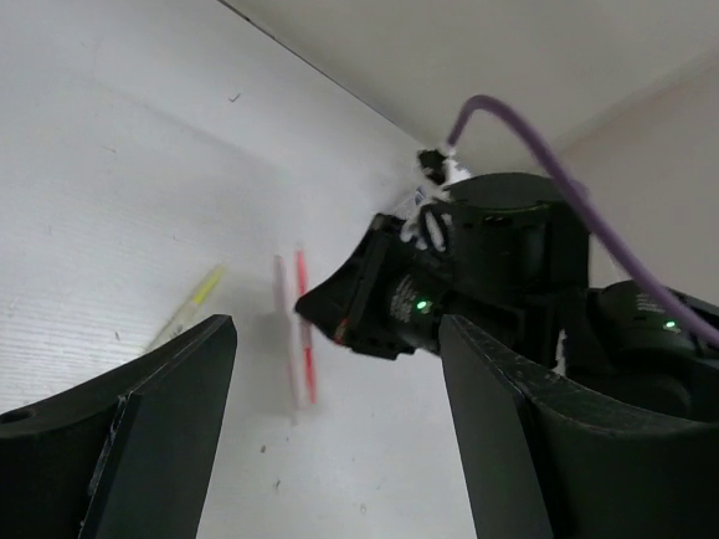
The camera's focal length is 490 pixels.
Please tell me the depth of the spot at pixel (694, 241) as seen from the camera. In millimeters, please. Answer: 740
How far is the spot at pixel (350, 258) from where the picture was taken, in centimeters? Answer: 35.8
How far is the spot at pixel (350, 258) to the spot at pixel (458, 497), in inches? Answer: 11.7
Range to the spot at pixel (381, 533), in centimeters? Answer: 40.0
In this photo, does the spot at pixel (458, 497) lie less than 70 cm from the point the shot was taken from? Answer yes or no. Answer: Yes
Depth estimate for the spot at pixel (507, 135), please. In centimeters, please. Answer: 85.7
